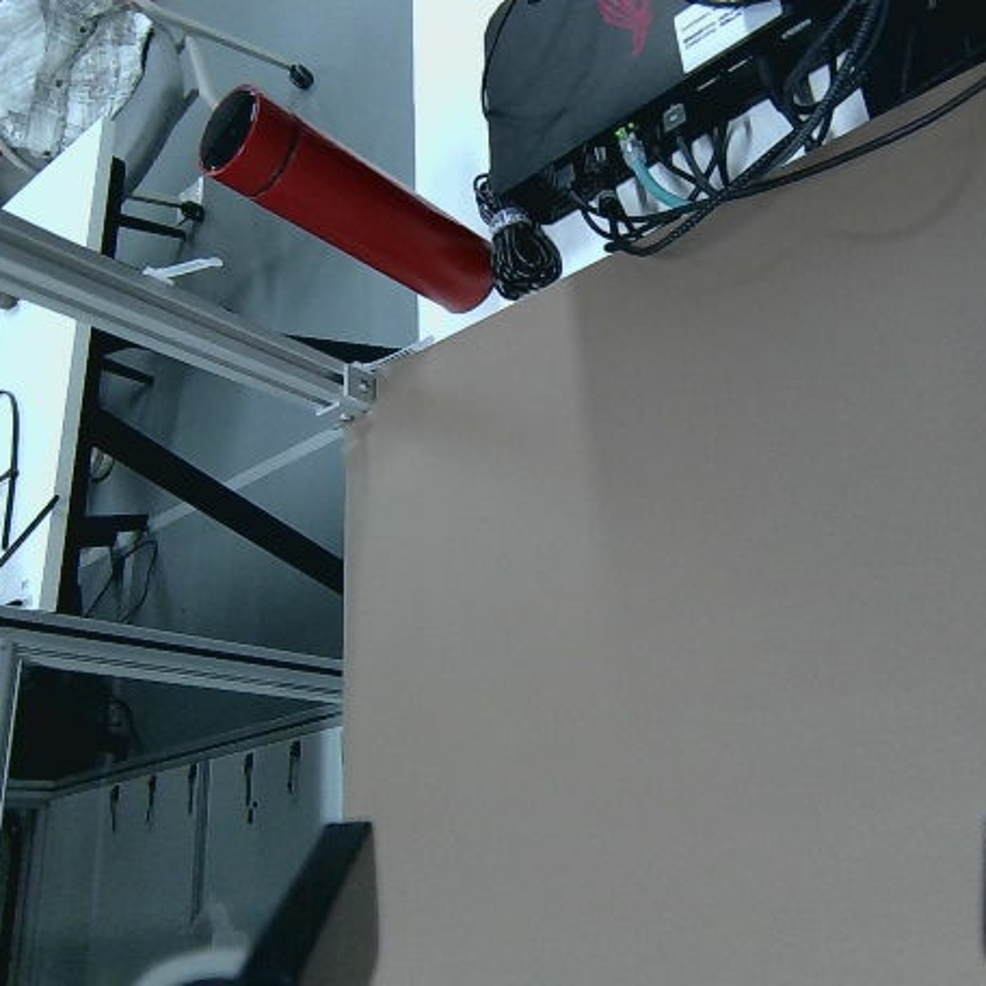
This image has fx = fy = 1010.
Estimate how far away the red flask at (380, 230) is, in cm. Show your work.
Real span ≈ 24.2 cm
Edges: (210, 118), (484, 299)
Apparent span = √((484 - 210)² + (299 - 118)²) = 328 px
Depth = focal length · real span / apparent span = 1010 · 24.2 / 328 = 74.5 cm
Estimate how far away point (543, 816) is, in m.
0.618
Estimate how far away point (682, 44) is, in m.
0.643
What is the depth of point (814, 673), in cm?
52.1
